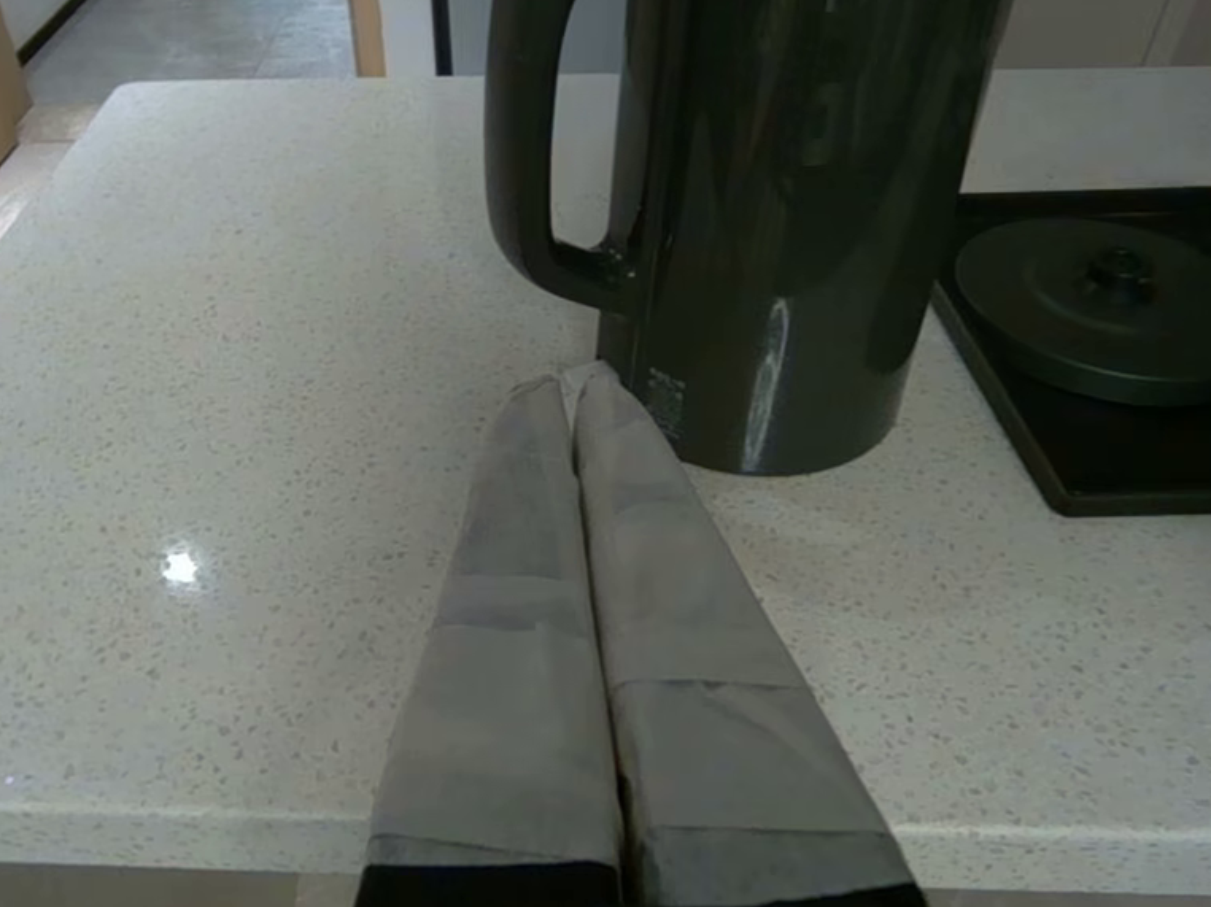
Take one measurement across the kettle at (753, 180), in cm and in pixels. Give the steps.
Actual size ~ 17.2 cm
Edges: (485, 180), (962, 180)
Size in the image = 962 - 485 = 477 px
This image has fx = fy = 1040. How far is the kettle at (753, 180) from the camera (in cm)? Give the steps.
Distance = focal length * actual size / size in the image = 1040 * 17.2 / 477 = 37.5 cm
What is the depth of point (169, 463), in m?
0.481
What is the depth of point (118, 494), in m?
0.466
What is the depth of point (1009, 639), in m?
0.383
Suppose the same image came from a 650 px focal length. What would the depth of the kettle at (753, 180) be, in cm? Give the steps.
Distance = focal length * actual size / size in the image = 650 * 17.2 / 477 = 23.4 cm
